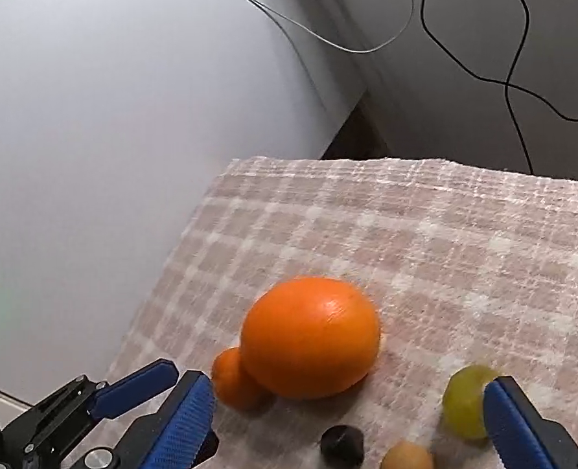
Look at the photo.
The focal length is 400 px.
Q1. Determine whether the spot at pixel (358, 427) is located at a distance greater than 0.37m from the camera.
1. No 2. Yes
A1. 1.

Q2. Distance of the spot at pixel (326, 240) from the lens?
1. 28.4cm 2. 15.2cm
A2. 1.

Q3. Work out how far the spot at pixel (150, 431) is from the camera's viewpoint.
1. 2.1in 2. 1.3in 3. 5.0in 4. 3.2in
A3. 4.

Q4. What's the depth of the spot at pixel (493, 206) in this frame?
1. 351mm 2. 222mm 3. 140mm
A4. 2.

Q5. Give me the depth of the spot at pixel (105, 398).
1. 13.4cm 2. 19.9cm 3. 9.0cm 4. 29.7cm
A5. 2.

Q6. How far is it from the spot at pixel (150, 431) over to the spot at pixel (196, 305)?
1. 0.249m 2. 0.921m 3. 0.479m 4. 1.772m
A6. 1.

